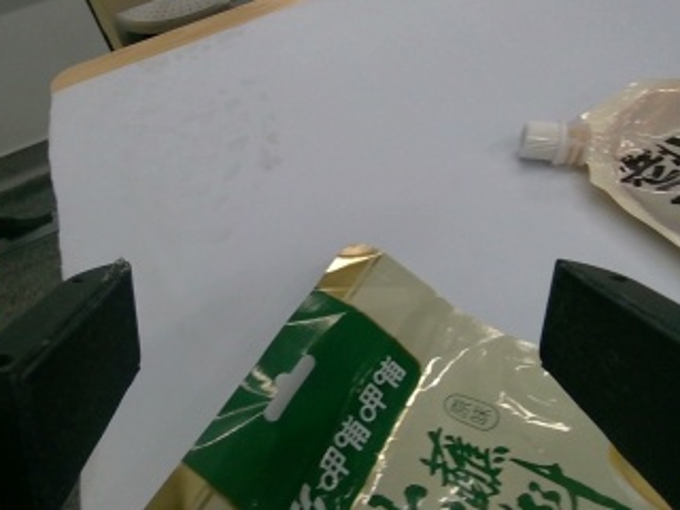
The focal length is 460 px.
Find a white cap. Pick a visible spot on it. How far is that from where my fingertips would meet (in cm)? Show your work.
Where the fingertips would meet: at (328, 285), depth ~ 11.4 cm
White cap: at (542, 141), depth ~ 21.2 cm
Forward = object depth - fingertip depth = 21.2 - 11.4 = 9.8 cm
Right of the fingertips ~ 10.7 cm
Down from the fingertips ~ -6.0 cm
Straight-line distance = sqrt(forward**2 + right**2 + down**2) = sqrt(9.8**2 + 10.7**2 + (-6.0)**2) = 15.7 cm
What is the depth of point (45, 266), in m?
1.118
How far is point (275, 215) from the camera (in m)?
0.230
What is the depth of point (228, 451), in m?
0.133
